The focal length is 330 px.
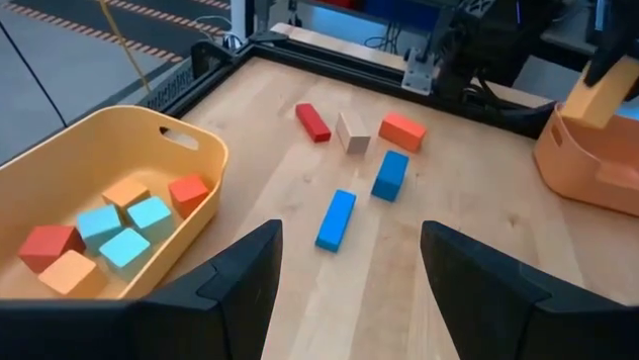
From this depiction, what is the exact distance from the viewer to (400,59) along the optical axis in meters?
0.706

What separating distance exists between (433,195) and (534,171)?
0.196 meters

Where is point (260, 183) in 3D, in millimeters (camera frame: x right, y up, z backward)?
(-71, -4, -396)

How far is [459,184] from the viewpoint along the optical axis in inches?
17.64

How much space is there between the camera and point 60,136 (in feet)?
0.946

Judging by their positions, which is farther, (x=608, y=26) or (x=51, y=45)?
(x=51, y=45)

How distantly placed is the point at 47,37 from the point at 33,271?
2812 millimetres

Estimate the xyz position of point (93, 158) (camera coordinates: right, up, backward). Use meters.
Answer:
(-0.226, 0.022, -0.327)

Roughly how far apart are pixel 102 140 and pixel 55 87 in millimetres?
2126

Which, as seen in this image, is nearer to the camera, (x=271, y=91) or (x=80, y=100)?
(x=271, y=91)

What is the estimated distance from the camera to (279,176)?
0.409 m

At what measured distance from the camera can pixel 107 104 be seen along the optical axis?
6.118 feet

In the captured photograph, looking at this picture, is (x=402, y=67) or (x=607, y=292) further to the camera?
(x=402, y=67)

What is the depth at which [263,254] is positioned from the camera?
8.1 cm

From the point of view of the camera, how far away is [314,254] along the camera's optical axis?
338 mm

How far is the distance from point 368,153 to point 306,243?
0.589 feet

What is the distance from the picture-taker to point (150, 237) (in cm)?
30.2
